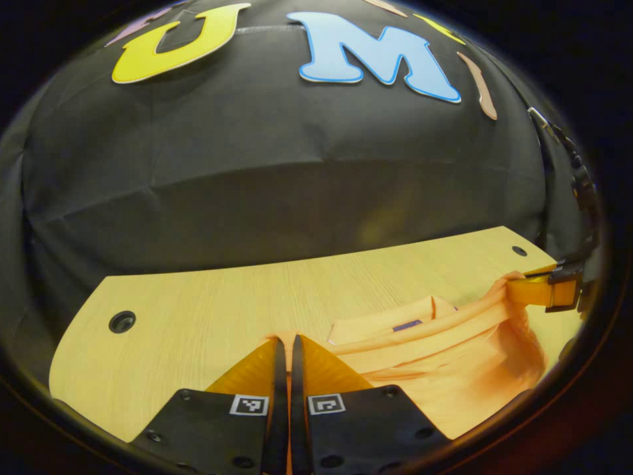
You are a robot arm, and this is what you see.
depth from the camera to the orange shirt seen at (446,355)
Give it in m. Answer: 0.170 meters
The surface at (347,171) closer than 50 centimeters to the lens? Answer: yes
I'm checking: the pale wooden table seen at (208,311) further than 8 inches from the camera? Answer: yes
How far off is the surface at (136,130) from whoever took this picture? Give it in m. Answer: 0.231 meters
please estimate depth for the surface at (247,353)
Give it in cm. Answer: 20.2 centimeters
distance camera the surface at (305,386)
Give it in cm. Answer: 7.6 centimeters
